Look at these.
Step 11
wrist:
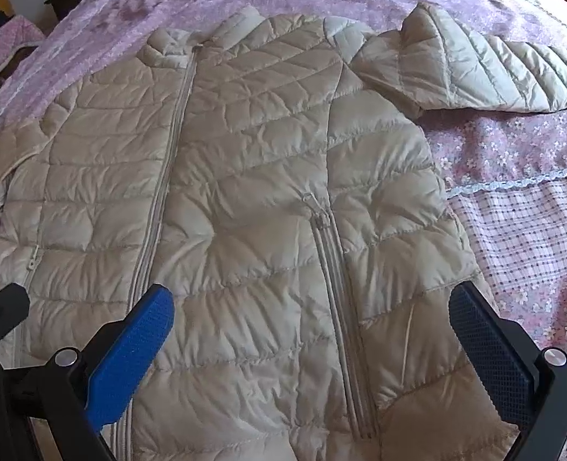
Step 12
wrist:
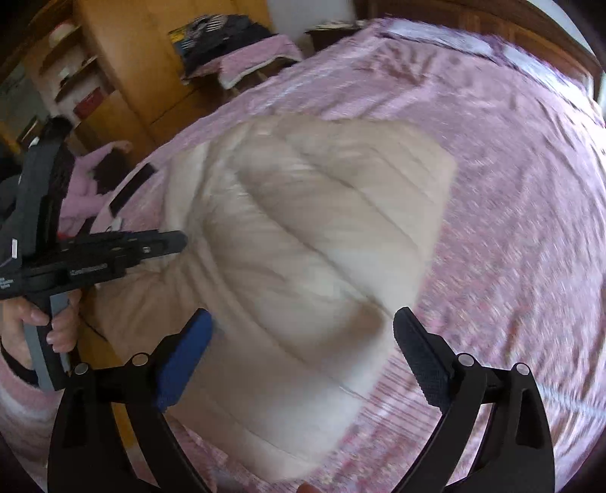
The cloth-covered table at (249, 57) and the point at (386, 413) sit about 167cm from each other.
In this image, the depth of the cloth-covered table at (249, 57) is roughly 108cm.
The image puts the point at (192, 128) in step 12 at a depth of 53cm.
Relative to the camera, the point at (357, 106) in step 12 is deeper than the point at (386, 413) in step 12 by 25cm.
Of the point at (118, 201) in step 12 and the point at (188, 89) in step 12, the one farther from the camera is the point at (188, 89) in step 12.
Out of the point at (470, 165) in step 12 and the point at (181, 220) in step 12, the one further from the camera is the point at (470, 165) in step 12.
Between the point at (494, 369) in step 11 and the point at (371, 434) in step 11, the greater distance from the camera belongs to the point at (371, 434) in step 11.
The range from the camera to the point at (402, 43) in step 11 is 28cm.
